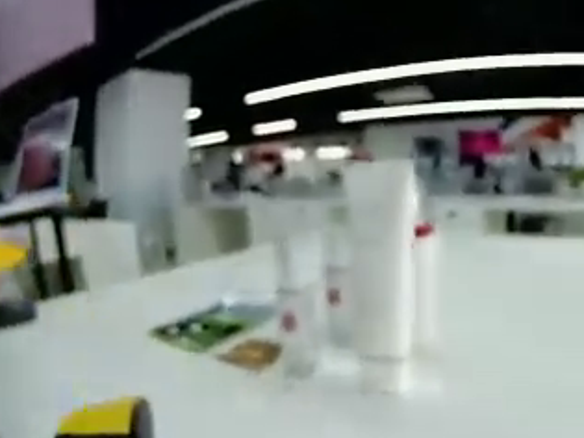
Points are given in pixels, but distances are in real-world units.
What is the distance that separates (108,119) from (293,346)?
186.93 inches

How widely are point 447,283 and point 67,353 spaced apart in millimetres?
624

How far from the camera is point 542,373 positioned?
314mm

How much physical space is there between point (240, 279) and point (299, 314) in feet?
1.38

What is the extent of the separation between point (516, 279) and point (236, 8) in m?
3.45

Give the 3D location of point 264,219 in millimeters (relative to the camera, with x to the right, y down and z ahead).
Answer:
(-234, 7, 3294)

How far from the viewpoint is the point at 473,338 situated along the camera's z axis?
1.410 feet

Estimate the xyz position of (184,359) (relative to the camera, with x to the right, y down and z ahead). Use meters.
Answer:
(-0.129, 0.157, 0.424)

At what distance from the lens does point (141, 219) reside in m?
4.11

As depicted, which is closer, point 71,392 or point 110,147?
point 71,392

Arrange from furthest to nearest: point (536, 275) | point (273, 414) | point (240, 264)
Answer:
point (240, 264)
point (536, 275)
point (273, 414)

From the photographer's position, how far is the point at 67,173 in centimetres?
85.9

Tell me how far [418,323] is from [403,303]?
0.10m

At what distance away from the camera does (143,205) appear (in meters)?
4.14

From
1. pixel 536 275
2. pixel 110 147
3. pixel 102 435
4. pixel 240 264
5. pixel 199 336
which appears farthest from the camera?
pixel 110 147

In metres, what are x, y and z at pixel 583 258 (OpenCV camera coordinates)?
(0.632, 0.086, 0.691)

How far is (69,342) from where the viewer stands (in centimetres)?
45.2

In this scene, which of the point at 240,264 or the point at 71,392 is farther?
the point at 240,264

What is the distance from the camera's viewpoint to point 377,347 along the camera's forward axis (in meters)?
0.29

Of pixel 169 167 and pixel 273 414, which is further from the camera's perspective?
pixel 169 167

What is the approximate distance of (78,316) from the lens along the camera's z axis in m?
0.56

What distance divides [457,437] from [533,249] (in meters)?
0.77

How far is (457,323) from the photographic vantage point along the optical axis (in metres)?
0.48
